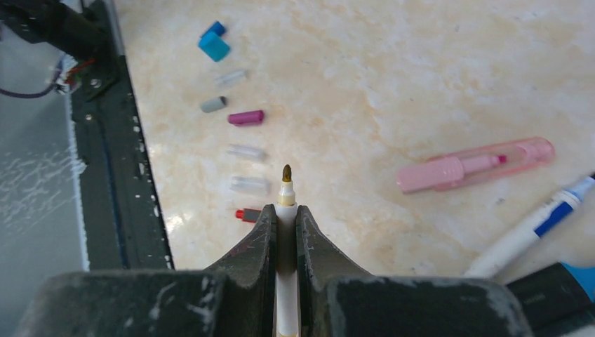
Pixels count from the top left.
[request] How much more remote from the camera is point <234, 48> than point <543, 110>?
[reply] 144mm
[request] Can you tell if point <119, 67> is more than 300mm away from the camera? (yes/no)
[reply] Yes
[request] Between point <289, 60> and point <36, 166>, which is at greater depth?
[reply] Point <36, 166>
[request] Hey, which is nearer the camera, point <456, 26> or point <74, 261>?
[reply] Point <456, 26>
